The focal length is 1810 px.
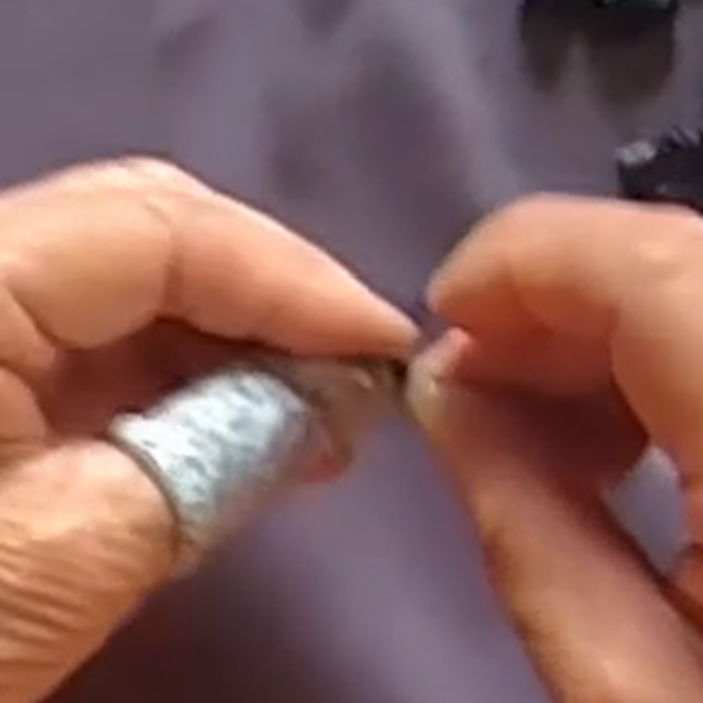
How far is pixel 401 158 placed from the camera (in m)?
0.33

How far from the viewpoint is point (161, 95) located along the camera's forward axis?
317 mm

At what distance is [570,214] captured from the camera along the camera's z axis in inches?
9.67

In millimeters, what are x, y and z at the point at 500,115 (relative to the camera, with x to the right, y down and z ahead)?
(27, -43, 329)

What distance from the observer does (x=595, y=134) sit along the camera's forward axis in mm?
331

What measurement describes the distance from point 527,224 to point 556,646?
2.30 inches

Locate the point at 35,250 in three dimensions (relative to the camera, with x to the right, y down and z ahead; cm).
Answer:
(-4.4, -1.4, 24.8)

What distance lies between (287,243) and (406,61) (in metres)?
0.07

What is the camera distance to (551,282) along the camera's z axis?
0.24 meters

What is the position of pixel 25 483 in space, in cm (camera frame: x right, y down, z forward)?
(-4.5, 1.8, 25.3)

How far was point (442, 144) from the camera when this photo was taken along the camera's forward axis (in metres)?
0.33

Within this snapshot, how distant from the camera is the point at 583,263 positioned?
241mm

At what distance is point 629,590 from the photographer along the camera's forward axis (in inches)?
9.91

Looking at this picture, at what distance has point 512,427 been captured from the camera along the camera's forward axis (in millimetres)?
275
